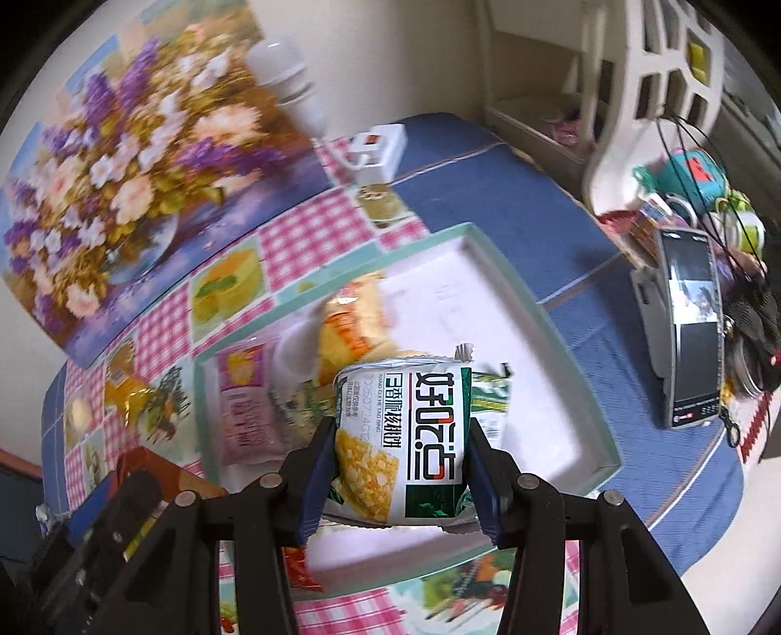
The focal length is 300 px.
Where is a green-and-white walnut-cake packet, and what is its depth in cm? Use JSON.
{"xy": [405, 440], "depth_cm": 10.3}
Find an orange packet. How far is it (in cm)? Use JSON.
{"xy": [349, 332], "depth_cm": 18.8}
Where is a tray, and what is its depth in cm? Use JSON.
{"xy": [488, 313], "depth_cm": 23.6}
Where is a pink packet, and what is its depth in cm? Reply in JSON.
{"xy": [244, 406], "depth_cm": 20.2}
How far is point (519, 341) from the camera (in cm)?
22.2
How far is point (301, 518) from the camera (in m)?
0.067
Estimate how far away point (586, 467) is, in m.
0.173
